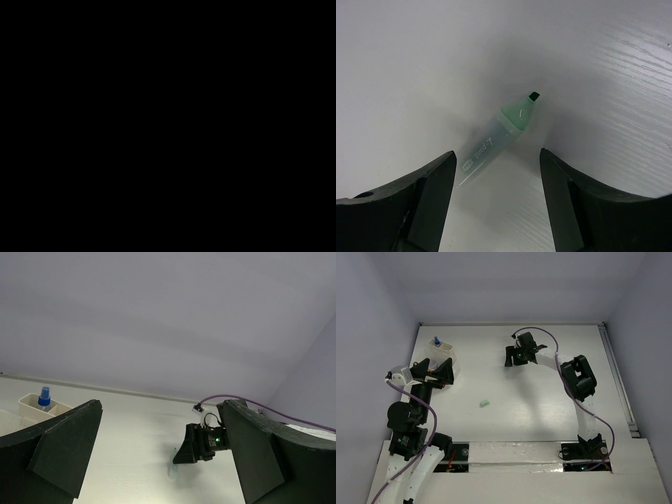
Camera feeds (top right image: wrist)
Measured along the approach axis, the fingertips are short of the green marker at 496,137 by 1.2 cm.
